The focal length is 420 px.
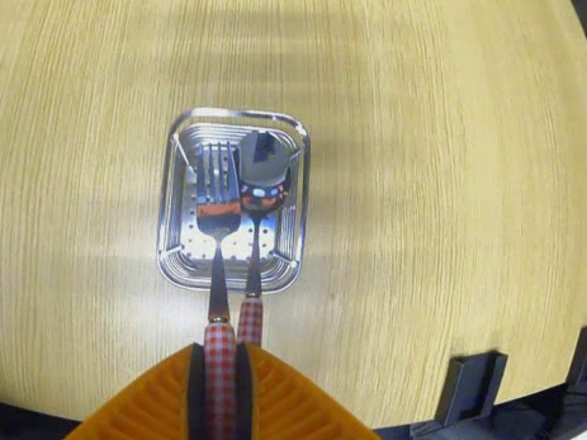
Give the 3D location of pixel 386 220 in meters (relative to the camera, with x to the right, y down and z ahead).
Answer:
(0.072, 0.001, 0.317)

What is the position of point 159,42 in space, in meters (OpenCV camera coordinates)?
(-0.103, -0.162, 0.290)

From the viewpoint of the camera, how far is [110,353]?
285 mm

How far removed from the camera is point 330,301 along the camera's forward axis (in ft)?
1.014

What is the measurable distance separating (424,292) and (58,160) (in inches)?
12.29

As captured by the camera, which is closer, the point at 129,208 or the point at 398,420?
the point at 129,208

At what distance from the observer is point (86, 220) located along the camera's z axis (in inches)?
11.15

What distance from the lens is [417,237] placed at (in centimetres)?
32.1

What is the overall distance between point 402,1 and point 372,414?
407 mm

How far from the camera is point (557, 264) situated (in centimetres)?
34.6

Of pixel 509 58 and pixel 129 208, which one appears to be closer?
pixel 129 208

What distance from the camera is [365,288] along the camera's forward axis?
31.4cm

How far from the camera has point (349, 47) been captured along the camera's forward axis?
12.25 inches

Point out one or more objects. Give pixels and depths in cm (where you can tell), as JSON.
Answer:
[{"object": "metal wire cutlery holder", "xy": [232, 200]}, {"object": "tabletop", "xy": [413, 127], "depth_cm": 32.0}]

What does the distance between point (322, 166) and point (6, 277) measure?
27.1cm

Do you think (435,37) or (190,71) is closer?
(190,71)

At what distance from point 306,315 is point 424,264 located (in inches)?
4.08

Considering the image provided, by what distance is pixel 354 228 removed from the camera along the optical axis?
0.312 m
